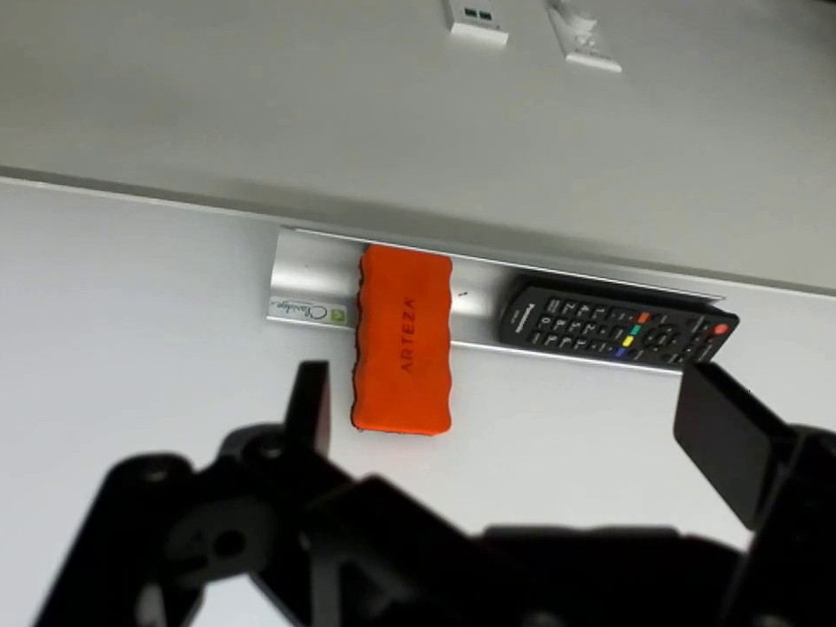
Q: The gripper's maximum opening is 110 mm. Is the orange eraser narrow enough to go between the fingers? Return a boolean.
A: true
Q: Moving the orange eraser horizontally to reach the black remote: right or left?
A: right
